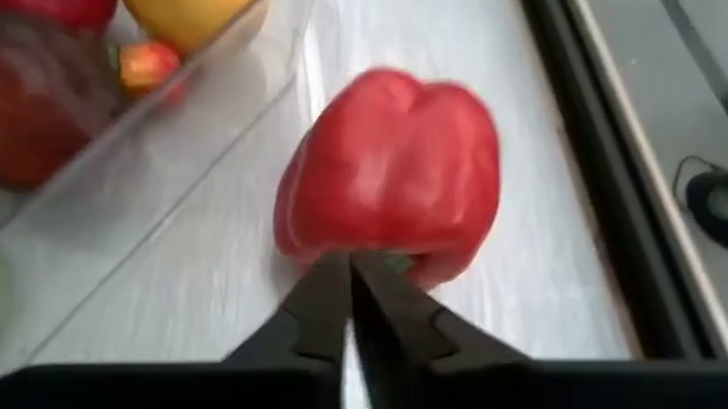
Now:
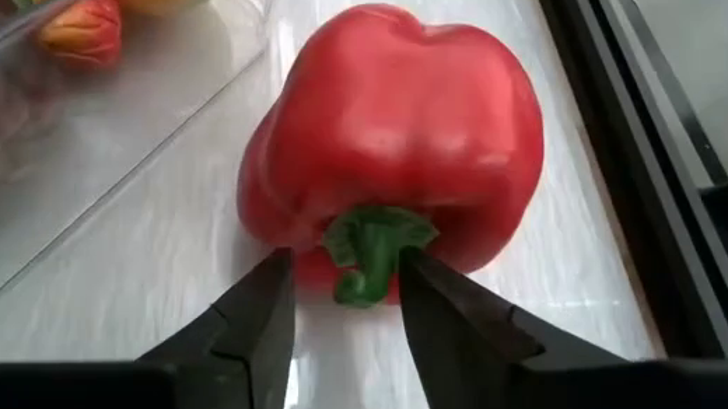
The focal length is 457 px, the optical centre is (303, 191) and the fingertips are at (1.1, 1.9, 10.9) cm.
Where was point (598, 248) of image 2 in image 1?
[571, 230]
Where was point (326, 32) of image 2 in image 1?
[337, 104]
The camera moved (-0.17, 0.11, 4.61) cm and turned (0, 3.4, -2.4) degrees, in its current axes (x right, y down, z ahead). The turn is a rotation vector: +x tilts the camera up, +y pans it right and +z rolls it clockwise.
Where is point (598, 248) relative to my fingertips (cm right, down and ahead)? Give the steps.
Same point in image 1: (571, 230)
Lens distortion: small
Corrected for the turn = (571, 230) rotated by (0, -3.4, 2.4) degrees = (534, 239)
Disparity in x = 534 − 598 = -64 px
Pixels from centre = 534 − 303 = 231 px
Depth = (focal length × move right − pixels from centre × move ahead) ÷ disparity = (457 × (-0.17) − 231 × 4.61) ÷ (-64) = (-77.69 − 1064.91) ÷ (-64) = -1142.6 ÷ (-64) = 17.9 cm
Right of the camera = (x − centre x) × depth ÷ focal length = (598 − 303) × 17.9 ÷ 457 = 11.6 cm
Down from the camera = (y − centre y) × depth ÷ focal length = (248 − 191) × 17.9 ÷ 457 = 2.2 cm
Offset = (right, down, depth) − fingertips = (11.6, 2.2, 17.9) − (1.1, 1.9, 10.9) = (10.5, 0.3, 7.0) cm
Is that point where the fingertips would close? no
